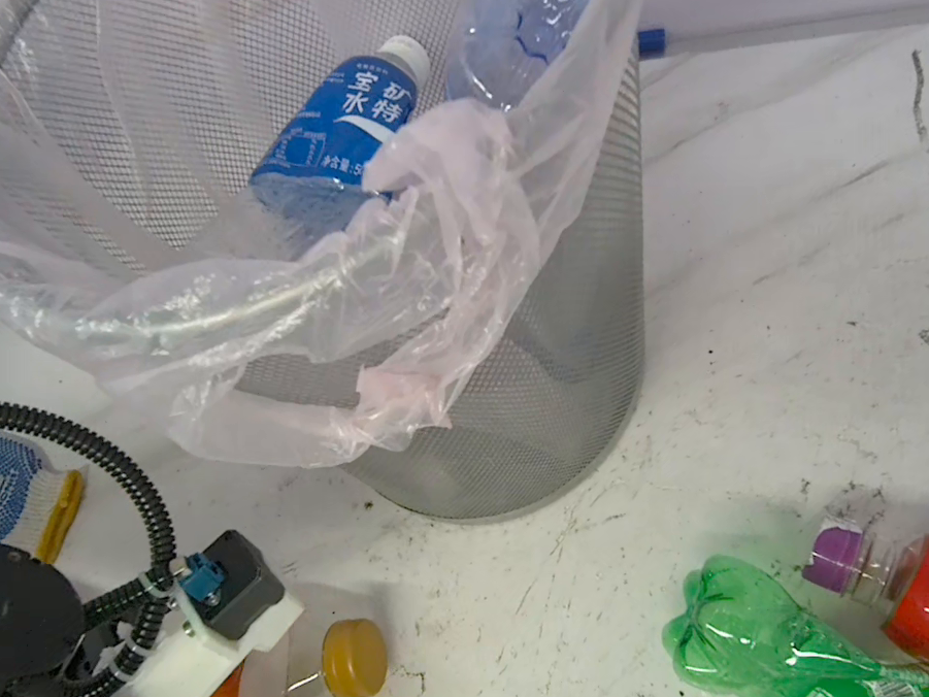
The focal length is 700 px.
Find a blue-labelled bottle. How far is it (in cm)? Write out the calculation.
Location: (359, 104)
Edge pixels: (282, 219), (418, 42)
Size in the image = √((418 - 282)² + (219 - 42)²) = 223 px
Physical size ≈ 11.4 cm
Depth = focal length · physical size / size in the image = 700 · 11.4 / 223 = 35.8 cm
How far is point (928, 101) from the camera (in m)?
0.44
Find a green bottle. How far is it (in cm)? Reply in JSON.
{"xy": [751, 645], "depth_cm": 29.5}
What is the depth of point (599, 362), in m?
0.33
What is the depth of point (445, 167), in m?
0.16
